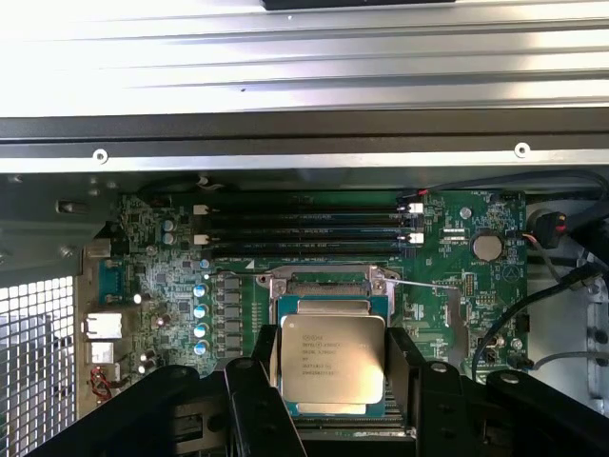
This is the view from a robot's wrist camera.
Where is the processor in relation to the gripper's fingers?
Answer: The processor is between the gripper's fingers.
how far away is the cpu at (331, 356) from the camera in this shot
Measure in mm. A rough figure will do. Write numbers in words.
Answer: one hundred thirty-eight millimetres
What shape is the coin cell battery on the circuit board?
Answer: Round, like a disc
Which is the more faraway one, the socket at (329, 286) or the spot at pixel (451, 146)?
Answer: the socket at (329, 286)
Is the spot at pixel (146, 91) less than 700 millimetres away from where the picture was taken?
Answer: yes
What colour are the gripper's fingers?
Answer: Black
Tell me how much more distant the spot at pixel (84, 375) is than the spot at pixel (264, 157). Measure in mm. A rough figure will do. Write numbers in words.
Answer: one hundred twenty-five millimetres
